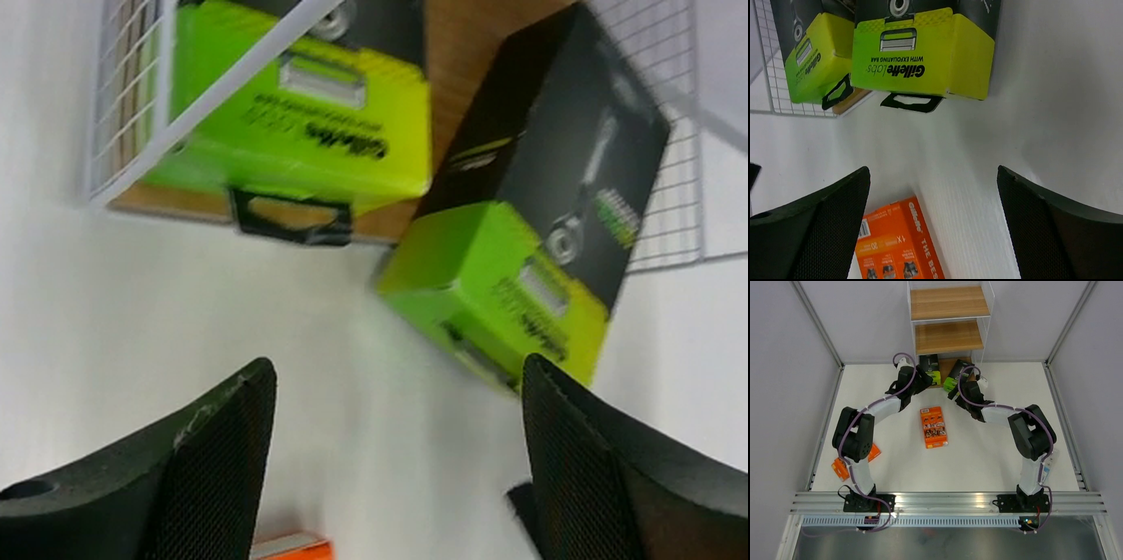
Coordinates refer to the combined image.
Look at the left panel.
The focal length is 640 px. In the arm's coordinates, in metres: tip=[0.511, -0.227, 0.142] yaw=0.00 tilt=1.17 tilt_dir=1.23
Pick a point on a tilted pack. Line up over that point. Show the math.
Tilted pack: pixel (536, 225)
Spot straight below the gripper: (194, 381)
Offset right in the image ≈ 0.125 m
Offset up in the image ≈ 0.069 m
Image right, in the arm's axes = (cos(yaw), sin(yaw)) = (cos(0.00), sin(0.00)) = (1.000, 0.000)
Image up, in the arm's axes = (-sin(yaw), cos(yaw)) = (0.000, 1.000)
Move = offset right * image right + offset up * image up = 0.125 * (1.000, 0.000) + 0.069 * (0.000, 1.000) = (0.125, 0.069) m
Goal = tip + move = (0.511, -0.227) + (0.125, 0.069) = (0.636, -0.158) m
Length of the move = sqrt(0.125^2 + 0.069^2) = 0.143 m
Lined up to begin with (within 0.02 m)? 0.143 >= 0.02, so no
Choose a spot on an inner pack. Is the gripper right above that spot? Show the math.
Inner pack: pixel (301, 93)
Spot straight below the gripper: (194, 381)
Offset right in the image ≈ 0.005 m
Offset up in the image ≈ 0.095 m
Image right, in the arm's axes = (cos(yaw), sin(yaw)) = (cos(0.00), sin(0.00)) = (1.000, 0.000)
Image up, in the arm's axes = (-sin(yaw), cos(yaw)) = (0.000, 1.000)
Move = offset right * image right + offset up * image up = 0.005 * (1.000, 0.000) + 0.095 * (0.000, 1.000) = (0.005, 0.095) m
Goal = tip + move = (0.511, -0.227) + (0.005, 0.095) = (0.516, -0.132) m
Length of the move = sqrt(0.005^2 + 0.095^2) = 0.095 m
Lined up (within 0.02 m)? 0.095 >= 0.02, so no
